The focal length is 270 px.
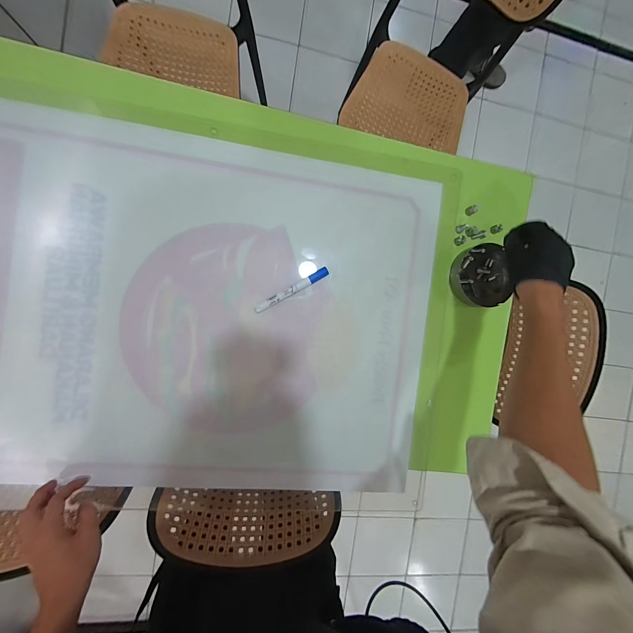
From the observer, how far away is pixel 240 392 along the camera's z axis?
470 mm

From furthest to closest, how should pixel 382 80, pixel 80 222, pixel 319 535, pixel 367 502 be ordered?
pixel 367 502, pixel 382 80, pixel 319 535, pixel 80 222

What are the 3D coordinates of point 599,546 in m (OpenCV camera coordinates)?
(0.232, 0.189, 0.224)

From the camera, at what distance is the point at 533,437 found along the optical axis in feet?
1.083

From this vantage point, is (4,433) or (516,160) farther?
(516,160)

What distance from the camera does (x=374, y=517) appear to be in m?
1.308

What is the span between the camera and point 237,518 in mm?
559

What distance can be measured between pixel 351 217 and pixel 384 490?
506mm

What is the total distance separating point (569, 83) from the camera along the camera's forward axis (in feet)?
4.363

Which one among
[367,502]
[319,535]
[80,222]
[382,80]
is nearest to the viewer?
[80,222]

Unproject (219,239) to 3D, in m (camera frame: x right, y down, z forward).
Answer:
(-0.160, -0.128, 0.452)

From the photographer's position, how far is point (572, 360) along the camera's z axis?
2.007 ft

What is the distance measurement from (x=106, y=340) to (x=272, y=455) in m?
0.332

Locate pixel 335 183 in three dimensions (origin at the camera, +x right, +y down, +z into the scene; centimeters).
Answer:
(3.4, -23.7, 48.7)

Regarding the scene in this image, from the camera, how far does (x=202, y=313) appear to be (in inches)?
18.10

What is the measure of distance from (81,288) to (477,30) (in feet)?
4.609

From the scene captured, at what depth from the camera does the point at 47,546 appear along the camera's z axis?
0.353 m

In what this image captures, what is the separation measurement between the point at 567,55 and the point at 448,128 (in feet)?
3.697

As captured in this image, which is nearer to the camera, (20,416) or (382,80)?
(20,416)

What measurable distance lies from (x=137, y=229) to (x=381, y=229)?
0.407 m

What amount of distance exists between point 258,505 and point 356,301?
0.491m

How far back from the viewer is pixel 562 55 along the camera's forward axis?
1.299m

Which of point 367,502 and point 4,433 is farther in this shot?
point 367,502
